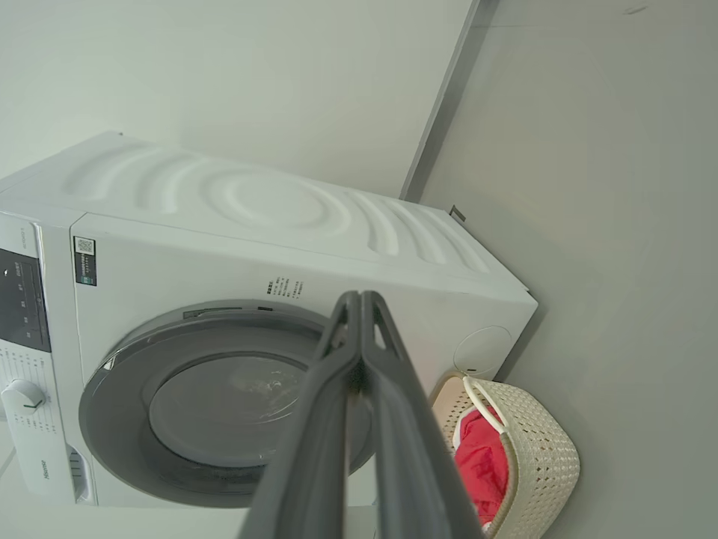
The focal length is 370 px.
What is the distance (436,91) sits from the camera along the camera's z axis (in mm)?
1019

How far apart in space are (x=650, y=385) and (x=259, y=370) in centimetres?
51.9

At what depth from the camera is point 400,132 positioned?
3.440ft

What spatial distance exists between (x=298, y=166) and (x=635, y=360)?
878 mm

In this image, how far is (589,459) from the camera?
1.568ft

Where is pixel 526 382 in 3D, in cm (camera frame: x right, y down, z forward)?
(29.1, 19.7, 62.7)

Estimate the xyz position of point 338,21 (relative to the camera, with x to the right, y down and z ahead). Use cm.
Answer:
(-5.2, -59.5, 91.2)

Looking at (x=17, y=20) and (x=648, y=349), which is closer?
(x=648, y=349)

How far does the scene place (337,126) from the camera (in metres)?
1.014

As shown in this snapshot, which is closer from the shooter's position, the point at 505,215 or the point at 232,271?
the point at 232,271

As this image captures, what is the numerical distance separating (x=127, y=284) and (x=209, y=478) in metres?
0.410

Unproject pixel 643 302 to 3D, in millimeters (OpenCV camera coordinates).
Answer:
(368, 43, 473)

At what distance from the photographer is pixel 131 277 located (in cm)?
44.0

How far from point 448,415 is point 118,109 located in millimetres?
1015

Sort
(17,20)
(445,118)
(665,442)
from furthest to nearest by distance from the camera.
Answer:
(445,118), (17,20), (665,442)

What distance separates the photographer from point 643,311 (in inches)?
18.50

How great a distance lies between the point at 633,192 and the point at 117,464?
867 millimetres

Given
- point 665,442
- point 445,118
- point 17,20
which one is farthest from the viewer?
point 445,118

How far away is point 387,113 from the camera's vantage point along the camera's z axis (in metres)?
1.020

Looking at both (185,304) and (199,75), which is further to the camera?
(199,75)

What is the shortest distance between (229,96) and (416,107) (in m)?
0.489

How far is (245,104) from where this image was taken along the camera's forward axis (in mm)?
953

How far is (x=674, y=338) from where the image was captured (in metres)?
0.424
